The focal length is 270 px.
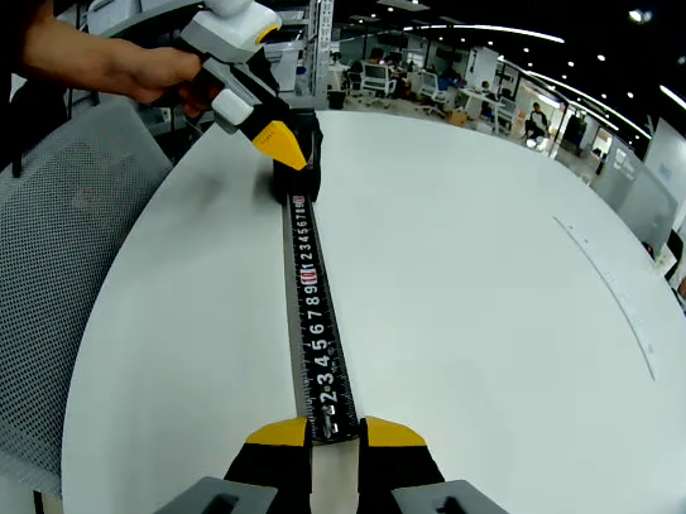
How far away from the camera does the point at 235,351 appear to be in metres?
0.139

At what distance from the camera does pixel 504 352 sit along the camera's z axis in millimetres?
153

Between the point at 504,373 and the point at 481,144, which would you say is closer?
the point at 504,373

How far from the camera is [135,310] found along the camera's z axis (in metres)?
0.147

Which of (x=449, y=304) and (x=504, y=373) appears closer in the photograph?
(x=504, y=373)

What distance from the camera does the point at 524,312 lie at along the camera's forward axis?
7.11 inches

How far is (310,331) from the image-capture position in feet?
0.468

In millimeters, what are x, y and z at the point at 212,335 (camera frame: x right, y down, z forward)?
(-79, 46, 144)

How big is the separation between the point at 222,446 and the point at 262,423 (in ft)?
0.082

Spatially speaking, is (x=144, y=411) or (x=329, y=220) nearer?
(x=144, y=411)

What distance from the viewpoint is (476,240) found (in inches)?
9.39

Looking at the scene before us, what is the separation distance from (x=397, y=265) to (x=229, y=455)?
16.9cm

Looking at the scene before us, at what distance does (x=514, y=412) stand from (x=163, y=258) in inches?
11.13

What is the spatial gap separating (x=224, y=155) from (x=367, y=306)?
0.304 metres

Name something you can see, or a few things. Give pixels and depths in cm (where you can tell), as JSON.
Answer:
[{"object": "grey mesh chair", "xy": [42, 282]}, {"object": "blade", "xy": [313, 306], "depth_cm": 15.7}]

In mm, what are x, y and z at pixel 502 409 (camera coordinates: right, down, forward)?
(100, 91, 123)

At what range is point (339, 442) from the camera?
10.2cm

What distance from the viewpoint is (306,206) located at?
233mm
